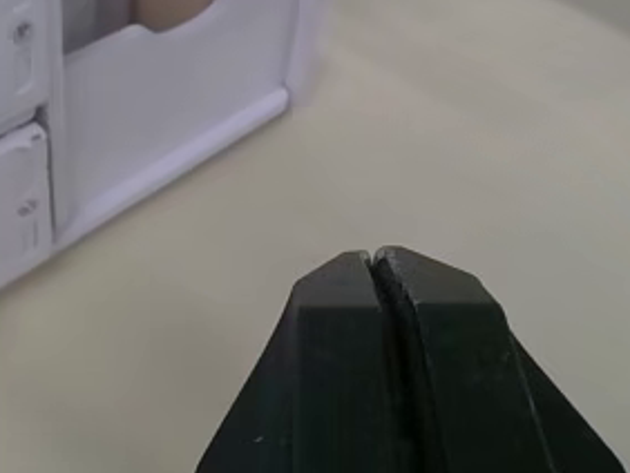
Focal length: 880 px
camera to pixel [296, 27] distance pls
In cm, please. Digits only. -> 30.7
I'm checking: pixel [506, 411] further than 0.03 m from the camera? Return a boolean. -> true
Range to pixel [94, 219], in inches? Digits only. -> 10.3
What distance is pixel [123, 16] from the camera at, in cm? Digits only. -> 29.1
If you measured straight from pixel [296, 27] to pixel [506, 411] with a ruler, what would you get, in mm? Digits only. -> 256
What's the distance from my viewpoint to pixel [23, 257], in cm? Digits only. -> 24.0
